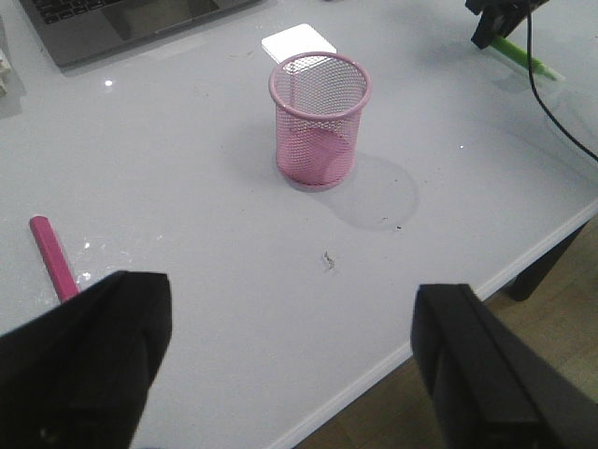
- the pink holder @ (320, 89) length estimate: 12.5 centimetres
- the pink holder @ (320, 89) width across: 7.4 centimetres
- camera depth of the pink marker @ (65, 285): 37.9 centimetres
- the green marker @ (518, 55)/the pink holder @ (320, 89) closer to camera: The pink holder
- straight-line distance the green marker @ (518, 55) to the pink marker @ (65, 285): 55.8 centimetres
